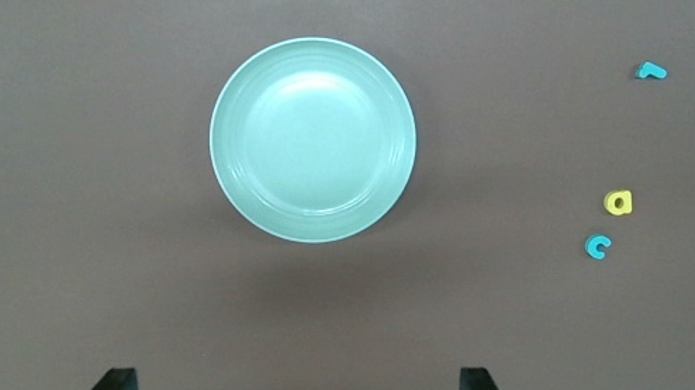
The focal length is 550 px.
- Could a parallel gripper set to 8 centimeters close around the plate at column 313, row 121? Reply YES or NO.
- NO
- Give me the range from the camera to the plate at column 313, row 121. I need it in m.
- roughly 0.539 meters
